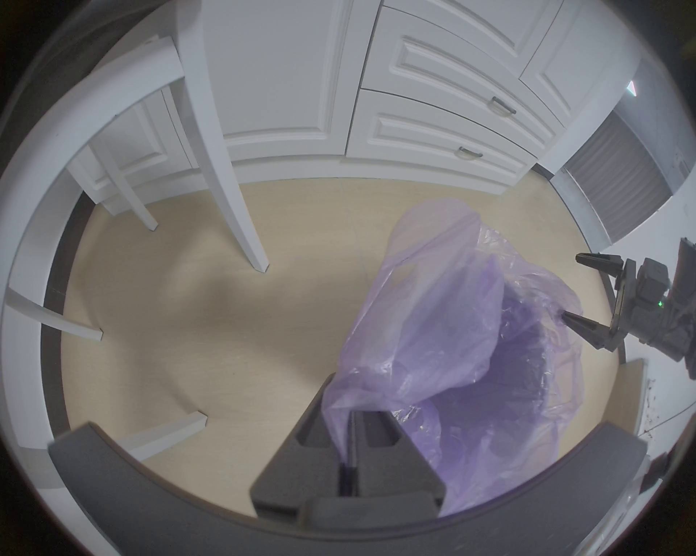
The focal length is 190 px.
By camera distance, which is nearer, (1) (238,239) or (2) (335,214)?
(1) (238,239)

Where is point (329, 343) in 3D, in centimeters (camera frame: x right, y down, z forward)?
(-3.5, 12.4, 34.9)

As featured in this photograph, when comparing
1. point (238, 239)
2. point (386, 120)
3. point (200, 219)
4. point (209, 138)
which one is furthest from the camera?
point (200, 219)

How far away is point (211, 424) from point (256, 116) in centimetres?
61.9

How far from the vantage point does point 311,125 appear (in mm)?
348

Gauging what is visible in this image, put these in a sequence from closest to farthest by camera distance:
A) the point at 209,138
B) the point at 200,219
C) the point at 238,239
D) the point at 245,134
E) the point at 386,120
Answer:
the point at 209,138 → the point at 238,239 → the point at 245,134 → the point at 386,120 → the point at 200,219

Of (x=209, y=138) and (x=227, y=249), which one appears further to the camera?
(x=227, y=249)

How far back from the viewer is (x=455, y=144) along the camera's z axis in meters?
0.437

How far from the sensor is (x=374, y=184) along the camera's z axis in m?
0.542

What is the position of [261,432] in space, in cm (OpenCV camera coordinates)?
(-15.5, 27.7, 25.9)

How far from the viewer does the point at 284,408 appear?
0.286m

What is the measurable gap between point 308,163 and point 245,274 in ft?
1.092

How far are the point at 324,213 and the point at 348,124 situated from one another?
0.745 ft

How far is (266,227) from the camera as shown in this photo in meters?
0.422

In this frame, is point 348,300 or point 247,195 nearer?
point 348,300

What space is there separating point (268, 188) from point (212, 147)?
371 mm

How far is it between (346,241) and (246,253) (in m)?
0.226

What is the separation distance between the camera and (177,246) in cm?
36.0

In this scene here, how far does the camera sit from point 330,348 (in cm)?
34.5

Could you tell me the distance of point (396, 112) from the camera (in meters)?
0.343

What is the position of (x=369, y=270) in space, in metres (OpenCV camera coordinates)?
(0.049, -0.019, 0.424)

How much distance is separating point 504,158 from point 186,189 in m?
1.050

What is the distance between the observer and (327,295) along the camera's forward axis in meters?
0.385
